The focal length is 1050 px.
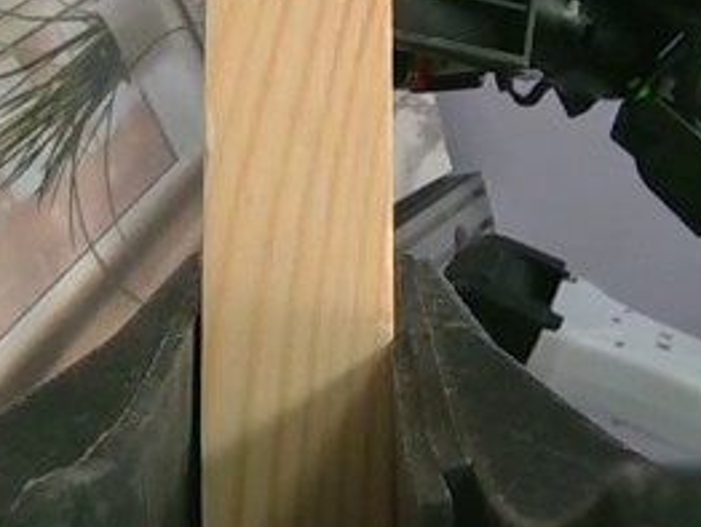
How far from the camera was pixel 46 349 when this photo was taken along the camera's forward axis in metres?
0.466

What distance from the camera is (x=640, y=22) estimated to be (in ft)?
1.628

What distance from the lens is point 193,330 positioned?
0.111 meters

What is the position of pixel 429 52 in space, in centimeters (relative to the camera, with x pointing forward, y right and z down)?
(39.6, 3.0, -8.1)

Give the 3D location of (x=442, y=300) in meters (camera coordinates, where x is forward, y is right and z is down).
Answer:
(0.119, 0.010, 0.004)

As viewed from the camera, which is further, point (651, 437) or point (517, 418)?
point (651, 437)

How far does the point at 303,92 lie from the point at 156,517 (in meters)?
0.045

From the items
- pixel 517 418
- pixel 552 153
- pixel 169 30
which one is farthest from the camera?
pixel 552 153

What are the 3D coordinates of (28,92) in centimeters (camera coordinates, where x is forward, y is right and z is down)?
(47.3, -14.7, -7.8)

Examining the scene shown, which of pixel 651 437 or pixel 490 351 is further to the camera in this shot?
pixel 651 437

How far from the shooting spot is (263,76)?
0.359 feet

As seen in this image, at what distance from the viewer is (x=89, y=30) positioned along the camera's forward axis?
51.3 cm

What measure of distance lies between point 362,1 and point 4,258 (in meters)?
0.372

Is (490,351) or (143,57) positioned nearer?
(490,351)

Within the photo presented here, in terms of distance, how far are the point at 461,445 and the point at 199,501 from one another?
4.3cm

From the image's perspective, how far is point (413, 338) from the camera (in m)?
0.108

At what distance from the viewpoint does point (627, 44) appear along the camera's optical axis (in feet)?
1.623

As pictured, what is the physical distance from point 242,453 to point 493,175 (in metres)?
0.851

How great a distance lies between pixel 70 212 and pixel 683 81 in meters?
0.295

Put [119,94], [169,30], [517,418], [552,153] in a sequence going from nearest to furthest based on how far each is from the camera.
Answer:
[517,418], [119,94], [169,30], [552,153]

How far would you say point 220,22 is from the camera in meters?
0.109

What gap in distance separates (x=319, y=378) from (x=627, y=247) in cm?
83.8

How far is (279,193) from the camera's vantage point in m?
0.109
